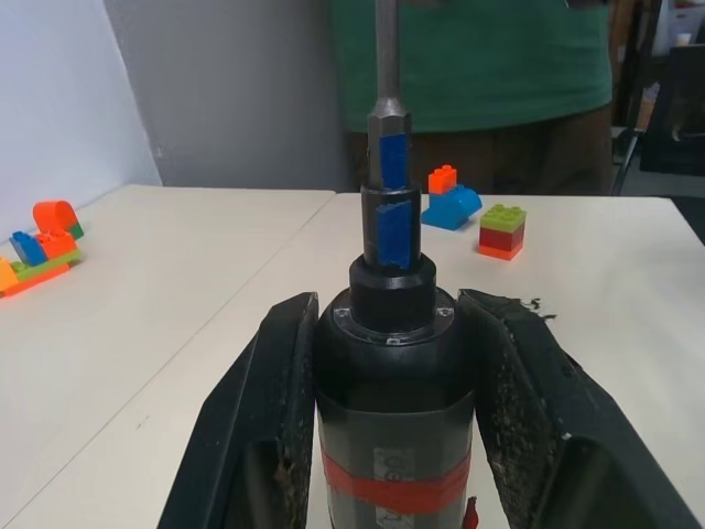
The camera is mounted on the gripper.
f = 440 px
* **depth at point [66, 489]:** 23.0cm
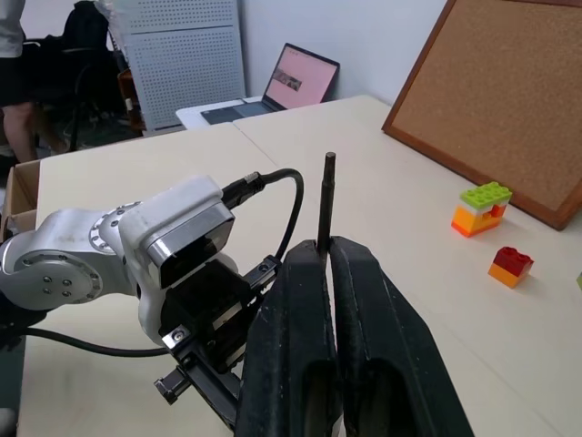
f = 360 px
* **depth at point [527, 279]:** 42.2cm
